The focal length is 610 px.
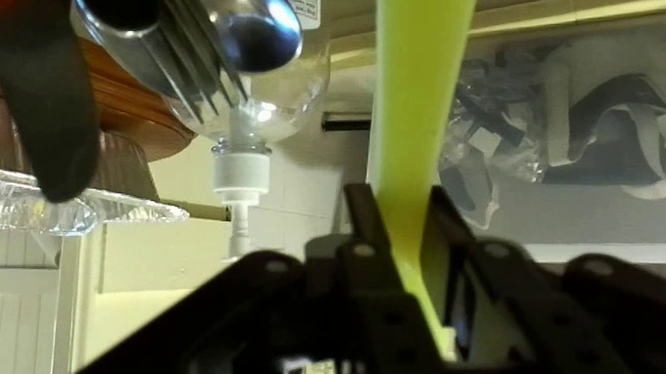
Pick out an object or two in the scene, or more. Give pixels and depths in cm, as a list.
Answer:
- dark blade (48, 93): 13.5 cm
- fork (195, 26): 19.6 cm
- spoon (253, 12): 20.5 cm

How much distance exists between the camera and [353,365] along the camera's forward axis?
0.325 ft

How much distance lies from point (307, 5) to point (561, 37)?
0.50 metres

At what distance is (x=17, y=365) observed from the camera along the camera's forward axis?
6.439ft

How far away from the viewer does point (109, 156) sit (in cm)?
46.7

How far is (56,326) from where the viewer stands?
2.054ft

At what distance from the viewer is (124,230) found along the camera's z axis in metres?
0.66

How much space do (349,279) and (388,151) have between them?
0.04m

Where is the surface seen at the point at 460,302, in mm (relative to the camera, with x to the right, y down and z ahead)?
(27, 24, 133)

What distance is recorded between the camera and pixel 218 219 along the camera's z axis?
84.8cm

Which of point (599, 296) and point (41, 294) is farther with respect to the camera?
point (41, 294)

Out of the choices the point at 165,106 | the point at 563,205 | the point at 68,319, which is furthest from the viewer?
the point at 563,205

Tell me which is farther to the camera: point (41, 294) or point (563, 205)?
point (41, 294)

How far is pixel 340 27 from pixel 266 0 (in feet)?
2.04

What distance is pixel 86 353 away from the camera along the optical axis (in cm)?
61.9

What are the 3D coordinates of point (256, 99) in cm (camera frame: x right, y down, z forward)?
(-3.8, -4.4, 30.5)

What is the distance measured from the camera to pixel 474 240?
0.14 metres

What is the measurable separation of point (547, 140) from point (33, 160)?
26.36 inches
